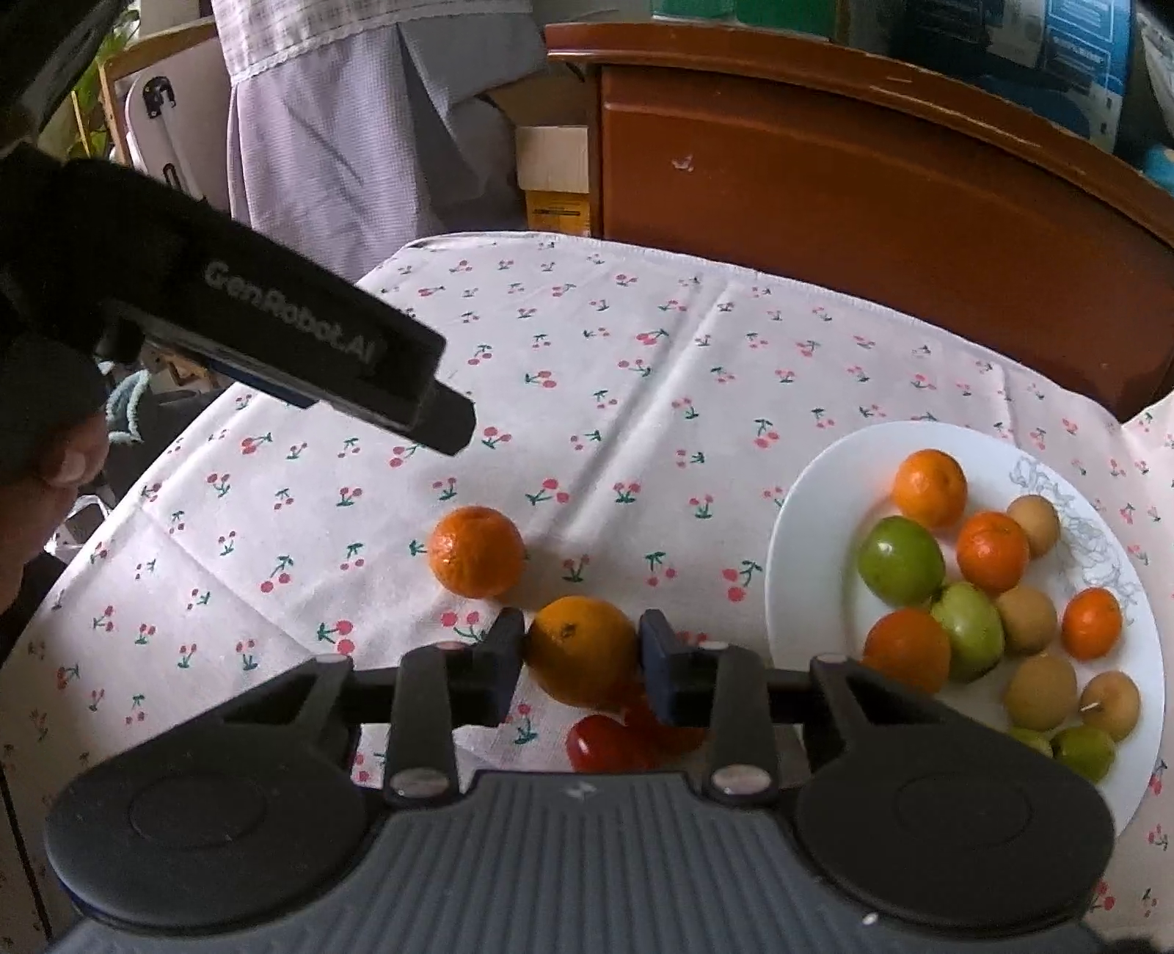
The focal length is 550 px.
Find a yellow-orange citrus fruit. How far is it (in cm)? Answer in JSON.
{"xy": [582, 649], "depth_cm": 13.4}
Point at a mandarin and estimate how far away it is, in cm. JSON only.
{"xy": [475, 551], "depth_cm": 17.1}
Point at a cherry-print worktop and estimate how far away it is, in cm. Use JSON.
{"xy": [660, 382], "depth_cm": 25.9}
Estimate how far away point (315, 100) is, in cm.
39.2
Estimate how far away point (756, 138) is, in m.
0.26
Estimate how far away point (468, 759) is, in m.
0.15
